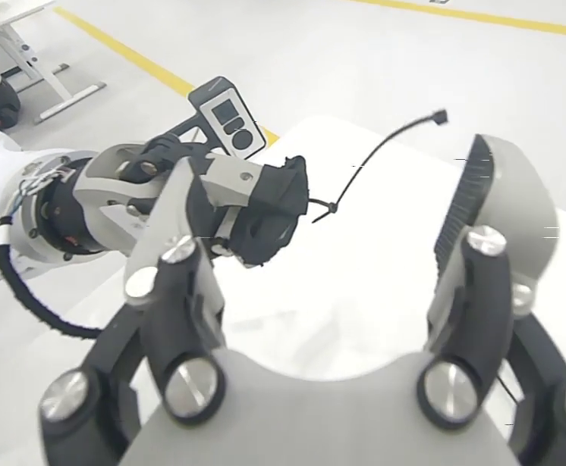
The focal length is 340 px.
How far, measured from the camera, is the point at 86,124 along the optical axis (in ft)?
7.11

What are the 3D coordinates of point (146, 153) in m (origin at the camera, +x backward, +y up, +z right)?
(-0.171, 0.041, -0.067)

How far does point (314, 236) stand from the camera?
17.80 inches

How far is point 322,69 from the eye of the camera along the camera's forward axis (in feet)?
6.06

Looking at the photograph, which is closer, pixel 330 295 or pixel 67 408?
pixel 67 408

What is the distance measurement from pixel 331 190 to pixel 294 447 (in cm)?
44.0

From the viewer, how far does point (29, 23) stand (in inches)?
149.09

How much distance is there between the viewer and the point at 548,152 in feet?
3.76

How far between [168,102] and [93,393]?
227.0 centimetres

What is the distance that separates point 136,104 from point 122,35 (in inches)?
54.29

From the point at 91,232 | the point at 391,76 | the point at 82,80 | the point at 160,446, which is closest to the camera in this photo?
the point at 160,446

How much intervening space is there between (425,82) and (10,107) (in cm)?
266.8

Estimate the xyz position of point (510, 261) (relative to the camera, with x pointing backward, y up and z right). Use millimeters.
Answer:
(-78, -6, 54)

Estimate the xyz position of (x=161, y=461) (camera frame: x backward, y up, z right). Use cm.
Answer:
(-6.2, -3.2, -1.7)

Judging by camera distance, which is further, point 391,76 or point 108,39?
point 108,39

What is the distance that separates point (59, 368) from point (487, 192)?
19.80 inches

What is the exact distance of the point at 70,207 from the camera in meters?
0.21

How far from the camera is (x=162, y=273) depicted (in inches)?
3.47

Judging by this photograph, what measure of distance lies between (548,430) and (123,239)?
0.668 ft

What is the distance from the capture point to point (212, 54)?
231.2 cm

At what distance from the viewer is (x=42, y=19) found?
12.446ft

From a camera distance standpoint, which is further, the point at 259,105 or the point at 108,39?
the point at 108,39

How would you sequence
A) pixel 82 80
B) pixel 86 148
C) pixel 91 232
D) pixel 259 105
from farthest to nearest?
1. pixel 82 80
2. pixel 86 148
3. pixel 259 105
4. pixel 91 232
